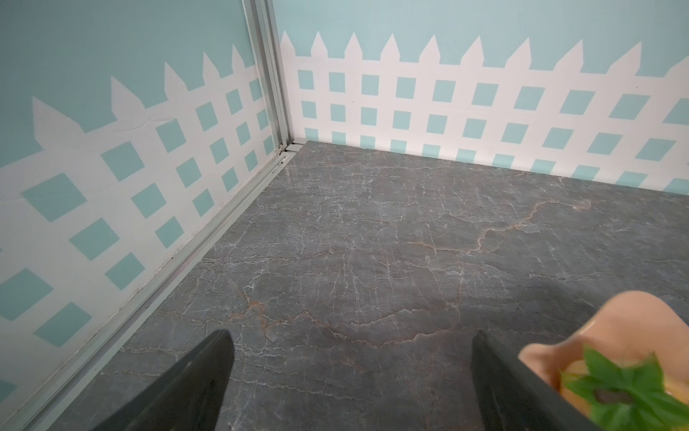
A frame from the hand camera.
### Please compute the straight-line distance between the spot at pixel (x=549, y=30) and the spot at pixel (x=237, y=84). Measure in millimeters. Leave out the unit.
430

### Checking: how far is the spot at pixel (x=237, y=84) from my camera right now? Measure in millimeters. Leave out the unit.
369

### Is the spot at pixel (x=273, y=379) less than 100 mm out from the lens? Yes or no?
no

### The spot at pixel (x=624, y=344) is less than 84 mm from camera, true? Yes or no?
no

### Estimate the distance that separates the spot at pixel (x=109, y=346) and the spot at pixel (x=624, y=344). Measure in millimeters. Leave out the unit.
383

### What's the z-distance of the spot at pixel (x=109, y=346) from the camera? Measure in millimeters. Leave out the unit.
210

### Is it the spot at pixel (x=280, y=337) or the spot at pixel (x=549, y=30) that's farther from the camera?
spot at pixel (x=549, y=30)

